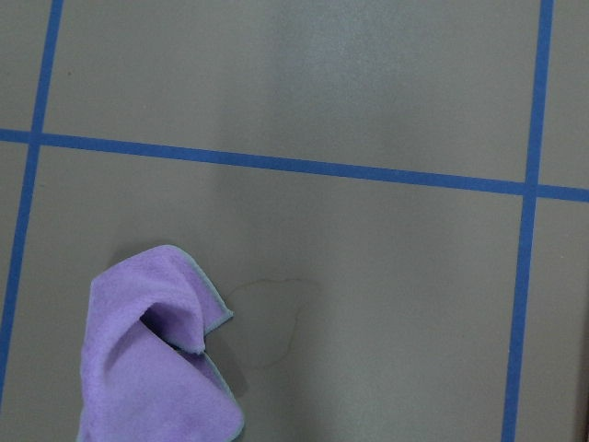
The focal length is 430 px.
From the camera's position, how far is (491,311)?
1.067 ft

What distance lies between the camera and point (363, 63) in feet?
1.118

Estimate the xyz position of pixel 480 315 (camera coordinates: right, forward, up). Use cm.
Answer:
(14.2, 32.6, -7.3)

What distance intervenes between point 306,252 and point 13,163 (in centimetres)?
25.3

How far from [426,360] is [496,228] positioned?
0.377 ft

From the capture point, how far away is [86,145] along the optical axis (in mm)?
348

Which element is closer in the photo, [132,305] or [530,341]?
[132,305]

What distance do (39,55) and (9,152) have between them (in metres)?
0.085

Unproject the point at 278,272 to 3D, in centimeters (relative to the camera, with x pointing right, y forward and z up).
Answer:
(-1.4, 33.5, -4.1)

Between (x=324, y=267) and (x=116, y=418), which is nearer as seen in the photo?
(x=116, y=418)

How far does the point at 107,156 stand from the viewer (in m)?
0.347

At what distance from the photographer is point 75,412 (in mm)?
337

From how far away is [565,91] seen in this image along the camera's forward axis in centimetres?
33.1

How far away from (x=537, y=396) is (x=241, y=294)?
238 millimetres

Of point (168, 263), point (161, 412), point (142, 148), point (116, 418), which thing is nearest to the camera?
point (116, 418)

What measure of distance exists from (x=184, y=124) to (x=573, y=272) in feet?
1.066

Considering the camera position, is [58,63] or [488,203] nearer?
[488,203]

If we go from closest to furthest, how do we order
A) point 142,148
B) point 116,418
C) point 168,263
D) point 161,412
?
point 116,418
point 161,412
point 168,263
point 142,148

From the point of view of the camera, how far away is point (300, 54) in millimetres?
344

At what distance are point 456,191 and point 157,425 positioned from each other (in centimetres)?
27.2

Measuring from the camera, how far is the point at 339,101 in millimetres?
340

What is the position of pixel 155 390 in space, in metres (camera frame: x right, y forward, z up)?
(-0.090, 0.274, -0.110)

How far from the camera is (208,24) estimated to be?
1.144ft
